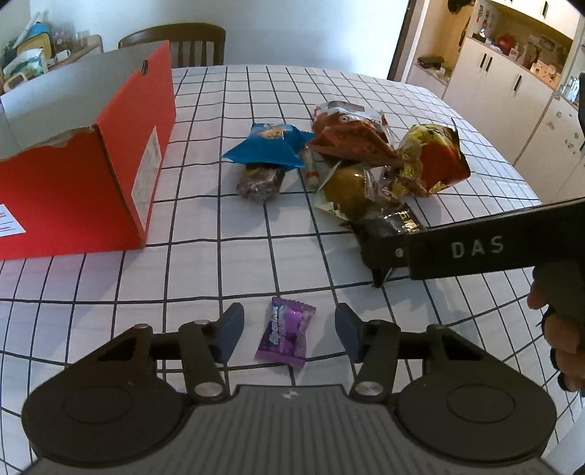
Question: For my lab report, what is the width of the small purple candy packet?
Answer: 2.3 cm

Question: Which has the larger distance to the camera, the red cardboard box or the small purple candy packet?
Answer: It would be the small purple candy packet.

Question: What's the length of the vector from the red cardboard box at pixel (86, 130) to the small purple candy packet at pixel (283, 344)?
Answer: My estimate is 15.6 cm.

